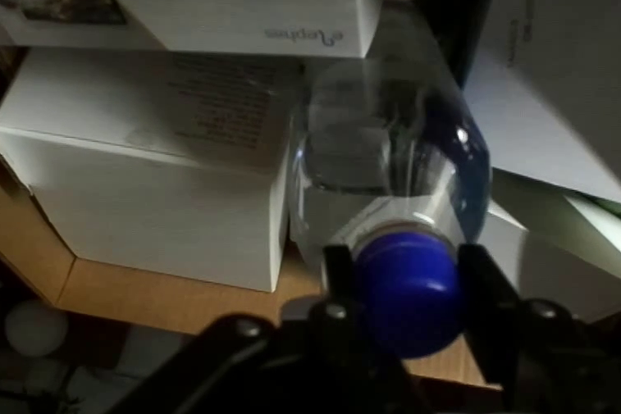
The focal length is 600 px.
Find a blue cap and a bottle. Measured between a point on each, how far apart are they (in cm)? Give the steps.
Blue cap: pixel (404, 264), depth: about 15.0 cm
Bottle: pixel (389, 176), depth: about 18.1 cm
Offset in the image plane: about 2.5 cm
Depth offset = 18.1 - 15.0 = 3.1 cm
Total distance = sqrt(offset in the image plane^2 + depth offset^2) = sqrt(2.5^2 + 3.1^2) = 4.0 cm
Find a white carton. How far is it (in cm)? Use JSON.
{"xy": [137, 135], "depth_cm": 29.1}
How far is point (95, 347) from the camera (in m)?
3.020
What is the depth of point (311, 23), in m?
0.204
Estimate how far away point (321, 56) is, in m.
0.219
